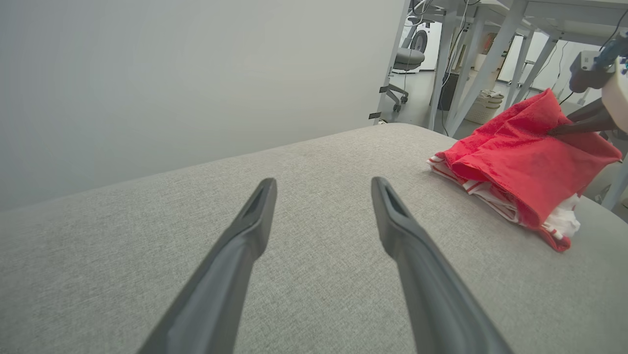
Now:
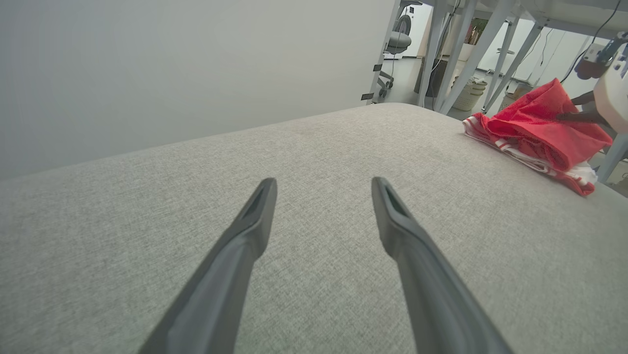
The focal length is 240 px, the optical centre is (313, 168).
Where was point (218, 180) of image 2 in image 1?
[235, 194]
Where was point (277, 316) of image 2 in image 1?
[269, 284]
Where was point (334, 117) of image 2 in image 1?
[335, 139]
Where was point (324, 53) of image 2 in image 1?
[332, 79]
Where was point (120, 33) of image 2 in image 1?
[162, 74]
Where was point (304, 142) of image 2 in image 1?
[305, 163]
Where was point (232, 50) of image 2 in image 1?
[250, 82]
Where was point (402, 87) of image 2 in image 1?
[418, 101]
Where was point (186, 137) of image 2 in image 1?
[211, 155]
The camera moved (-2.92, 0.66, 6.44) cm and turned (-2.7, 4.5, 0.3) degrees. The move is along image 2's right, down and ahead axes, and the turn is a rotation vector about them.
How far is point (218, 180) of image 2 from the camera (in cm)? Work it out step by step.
Same point in image 1: (235, 194)
Lens distortion: small
Corrected for the turn = (235, 194) rotated by (2.7, -4.5, -0.3) degrees = (214, 184)
Shift in x = 214 − 218 = -4 px, too small to triangulate
Depth by eye ≈ 19.7 cm
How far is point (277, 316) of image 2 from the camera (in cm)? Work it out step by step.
Same point in image 1: (269, 284)
Lens distortion: small
Corrected for the turn = (269, 284) rotated by (2.7, -4.5, -0.3) degrees = (251, 272)
Shift in y = 272 − 316 = -44 px
Pixels from centre = 272 − 168 = 104 px
Depth = (focal length × move down − pixels from centre × move ahead) / shift = (240 × 0.66 − 104 × 6.44) / (-44) = (158.4 − 669.76) / (-44) = -511.36 / (-44) = 11.6 cm
